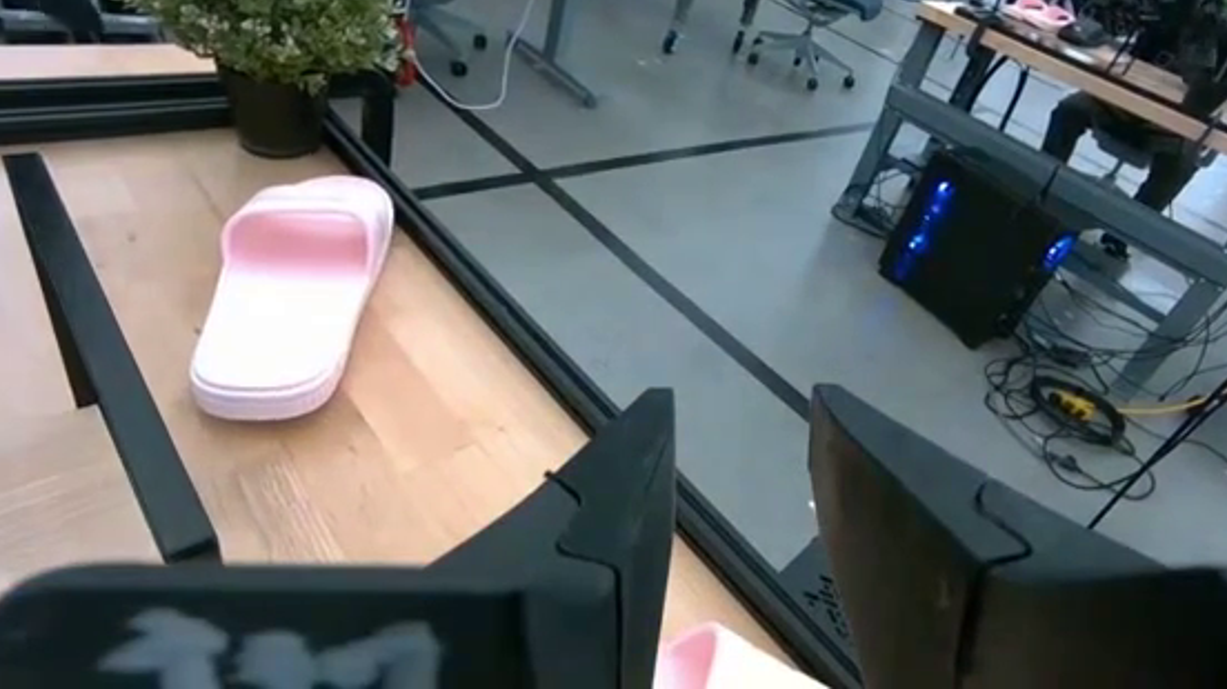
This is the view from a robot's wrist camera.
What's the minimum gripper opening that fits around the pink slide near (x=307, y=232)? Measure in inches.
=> 3.4
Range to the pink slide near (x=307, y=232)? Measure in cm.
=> 48.1
